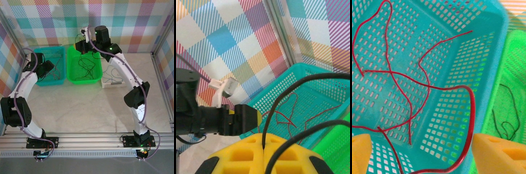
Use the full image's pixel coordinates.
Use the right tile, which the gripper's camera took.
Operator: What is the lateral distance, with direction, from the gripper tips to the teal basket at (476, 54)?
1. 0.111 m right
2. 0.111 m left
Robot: 1
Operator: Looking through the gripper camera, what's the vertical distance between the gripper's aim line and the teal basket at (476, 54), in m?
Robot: 0.009 m up
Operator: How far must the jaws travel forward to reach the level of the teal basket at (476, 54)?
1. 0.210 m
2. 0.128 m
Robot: 1
